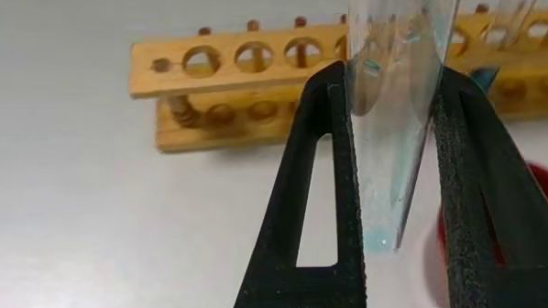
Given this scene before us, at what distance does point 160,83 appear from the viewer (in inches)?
13.64

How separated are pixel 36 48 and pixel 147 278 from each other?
20.7 centimetres

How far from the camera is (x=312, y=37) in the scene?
1.148 ft

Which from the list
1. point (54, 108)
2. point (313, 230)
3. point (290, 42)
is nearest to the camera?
point (290, 42)

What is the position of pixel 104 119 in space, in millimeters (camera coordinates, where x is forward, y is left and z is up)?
(443, 120, 26)

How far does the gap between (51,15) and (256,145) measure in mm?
207

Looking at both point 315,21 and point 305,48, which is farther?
point 315,21

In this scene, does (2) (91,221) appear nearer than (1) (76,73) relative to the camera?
Yes

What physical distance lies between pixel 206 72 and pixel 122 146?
11.1 centimetres

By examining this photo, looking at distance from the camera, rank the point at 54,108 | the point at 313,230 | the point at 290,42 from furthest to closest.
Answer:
1. the point at 54,108
2. the point at 313,230
3. the point at 290,42

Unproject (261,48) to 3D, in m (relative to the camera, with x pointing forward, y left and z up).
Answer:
(0.355, 0.007, 0.064)

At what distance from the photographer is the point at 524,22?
33.9 centimetres

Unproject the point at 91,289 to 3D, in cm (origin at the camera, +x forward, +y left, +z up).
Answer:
(39.4, 11.3, -8.4)

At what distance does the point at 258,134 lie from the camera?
41.2 cm

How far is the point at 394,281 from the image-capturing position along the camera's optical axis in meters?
0.378

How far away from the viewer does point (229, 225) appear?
1.319 feet

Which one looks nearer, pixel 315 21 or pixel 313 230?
pixel 313 230

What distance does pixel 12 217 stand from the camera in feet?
1.372

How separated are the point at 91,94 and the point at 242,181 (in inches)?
5.31

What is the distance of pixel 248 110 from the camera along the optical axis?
16.52 inches

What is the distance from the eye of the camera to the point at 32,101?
45.4 centimetres

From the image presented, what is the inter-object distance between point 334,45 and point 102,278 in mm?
208

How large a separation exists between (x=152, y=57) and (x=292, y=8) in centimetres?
15.6
